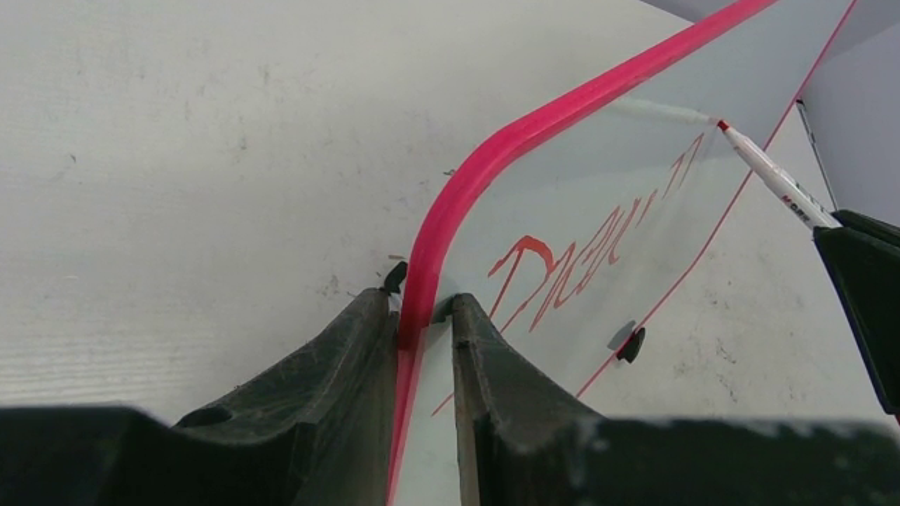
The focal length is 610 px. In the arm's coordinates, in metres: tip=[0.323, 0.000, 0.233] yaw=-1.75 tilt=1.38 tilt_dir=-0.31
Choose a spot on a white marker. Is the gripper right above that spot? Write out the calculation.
White marker: pixel (792, 195)
Spot straight below the gripper: (420, 303)
Offset right in the picture ≈ 0.187 m
Offset up in the picture ≈ 0.086 m
Picture right, in the arm's axes = (cos(yaw), sin(yaw)) = (cos(-1.75), sin(-1.75)) = (-0.178, -0.984)
Picture up, in the arm's axes = (-sin(yaw), cos(yaw)) = (0.984, -0.178)
Move = offset right × picture right + offset up × picture up = 0.187 × (-0.178, -0.984) + 0.086 × (0.984, -0.178) = (0.051, -0.199) m
Target = tip + move = (0.323, 0.000) + (0.051, -0.199) = (0.374, -0.199) m
Length of the move = √(0.051² + (-0.199)²) = 0.205 m
Lined up (within 0.02 m)? 0.205 ≥ 0.02, so no
